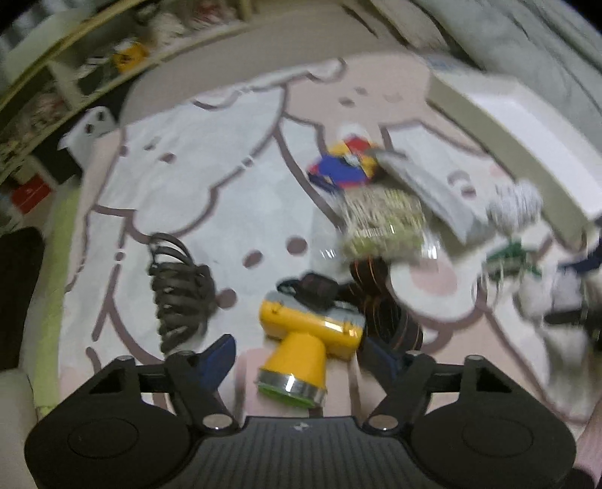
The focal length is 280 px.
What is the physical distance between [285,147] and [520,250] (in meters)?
0.299

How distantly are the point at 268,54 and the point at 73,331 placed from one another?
699mm

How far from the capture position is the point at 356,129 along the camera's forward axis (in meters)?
0.338

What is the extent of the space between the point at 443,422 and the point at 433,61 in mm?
708

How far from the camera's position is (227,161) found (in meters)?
0.333

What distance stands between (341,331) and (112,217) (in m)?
0.326

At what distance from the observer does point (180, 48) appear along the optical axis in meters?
0.659

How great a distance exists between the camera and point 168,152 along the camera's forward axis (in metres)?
0.361

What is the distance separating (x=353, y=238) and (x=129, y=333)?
0.730 feet

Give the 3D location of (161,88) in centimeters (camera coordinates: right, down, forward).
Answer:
(-35.1, -46.8, 52.9)

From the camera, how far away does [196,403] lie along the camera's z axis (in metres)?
0.069

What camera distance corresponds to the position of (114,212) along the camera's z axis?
31.4 centimetres

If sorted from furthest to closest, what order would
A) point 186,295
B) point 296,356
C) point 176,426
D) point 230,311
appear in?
point 230,311
point 186,295
point 296,356
point 176,426

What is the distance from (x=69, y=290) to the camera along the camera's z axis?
262 mm

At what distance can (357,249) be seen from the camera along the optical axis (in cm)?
22.7

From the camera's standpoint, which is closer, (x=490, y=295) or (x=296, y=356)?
(x=296, y=356)

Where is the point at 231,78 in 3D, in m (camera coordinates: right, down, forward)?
(-0.149, -0.424, 0.485)

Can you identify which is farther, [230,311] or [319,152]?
[319,152]

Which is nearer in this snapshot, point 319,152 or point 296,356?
point 296,356

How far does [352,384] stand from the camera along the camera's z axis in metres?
0.198

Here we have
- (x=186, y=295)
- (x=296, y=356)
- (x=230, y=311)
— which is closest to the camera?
(x=296, y=356)

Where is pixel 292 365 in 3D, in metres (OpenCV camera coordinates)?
(-0.005, 0.056, 0.166)

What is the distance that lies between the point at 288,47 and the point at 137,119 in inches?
16.40
